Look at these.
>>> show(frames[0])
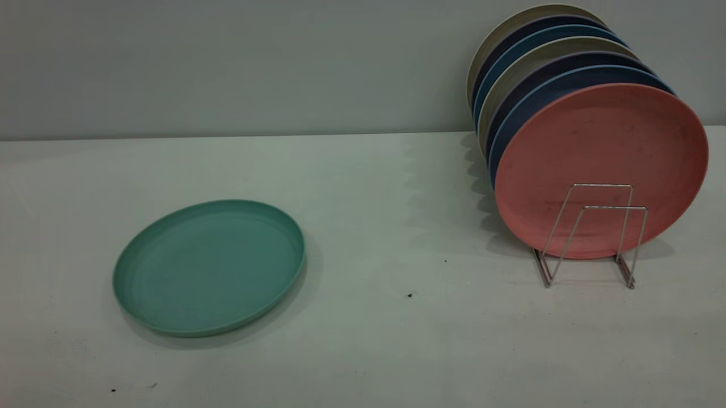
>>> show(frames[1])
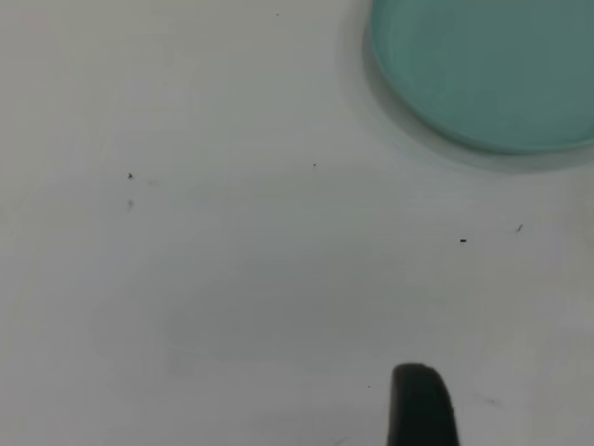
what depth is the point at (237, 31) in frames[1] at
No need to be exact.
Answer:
55 cm
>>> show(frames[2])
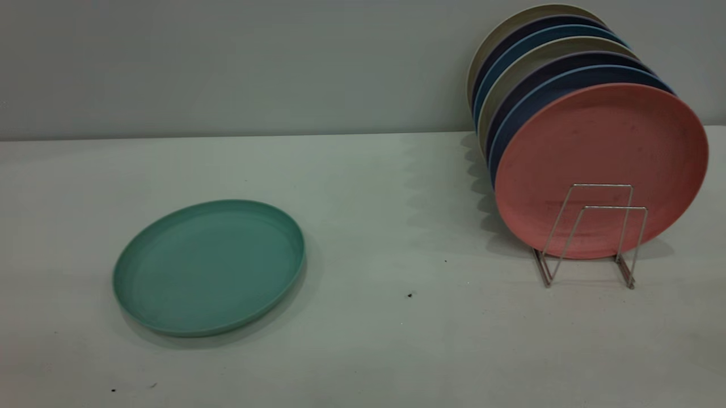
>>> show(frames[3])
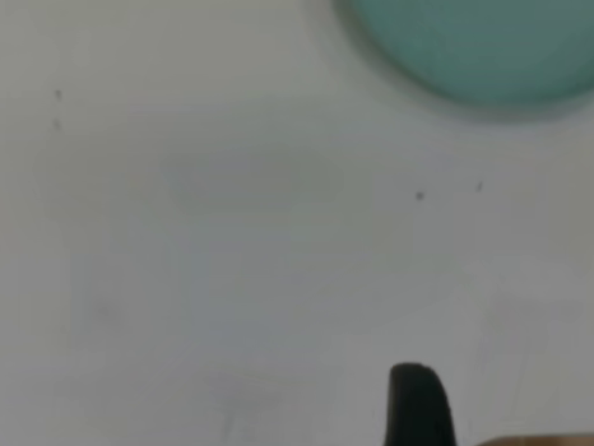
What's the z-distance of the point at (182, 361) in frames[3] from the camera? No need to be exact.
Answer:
40 cm
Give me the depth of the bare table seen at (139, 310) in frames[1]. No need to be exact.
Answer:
45 cm
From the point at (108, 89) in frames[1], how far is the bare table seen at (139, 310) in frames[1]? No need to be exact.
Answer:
16 cm
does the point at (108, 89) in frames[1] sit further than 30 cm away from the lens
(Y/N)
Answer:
Y
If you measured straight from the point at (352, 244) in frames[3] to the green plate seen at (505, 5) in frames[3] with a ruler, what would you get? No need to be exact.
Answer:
18 cm
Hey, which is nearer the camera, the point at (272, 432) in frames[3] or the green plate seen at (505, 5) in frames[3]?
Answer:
the point at (272, 432) in frames[3]
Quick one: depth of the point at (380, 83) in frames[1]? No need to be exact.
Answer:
52 cm
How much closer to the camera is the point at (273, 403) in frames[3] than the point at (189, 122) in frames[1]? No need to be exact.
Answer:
12 cm
